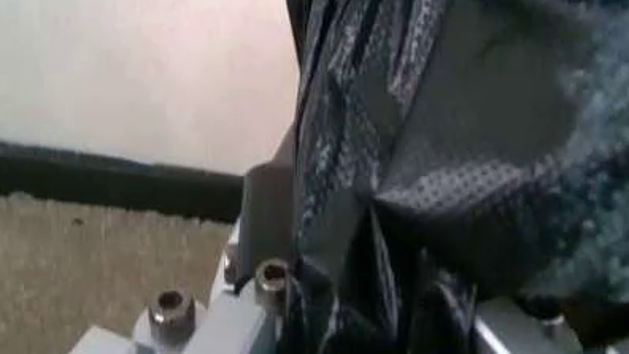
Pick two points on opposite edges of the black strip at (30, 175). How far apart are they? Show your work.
Real size ≈ 3.9 cm
Opposite edges: (28, 193), (35, 148)
Size in the image = √((35 - 28)² + (193 - 148)²) = 46 px
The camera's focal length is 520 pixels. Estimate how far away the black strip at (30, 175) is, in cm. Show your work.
Depth = focal length × real size / size in the image = 520 × 3.9 / 46 = 44.1 cm
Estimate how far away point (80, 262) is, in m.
0.475
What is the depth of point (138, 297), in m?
0.476
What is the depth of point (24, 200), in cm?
48.6
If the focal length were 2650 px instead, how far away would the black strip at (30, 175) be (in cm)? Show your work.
Depth = focal length × real size / size in the image = 2650 × 3.9 / 46 = 224.7 cm
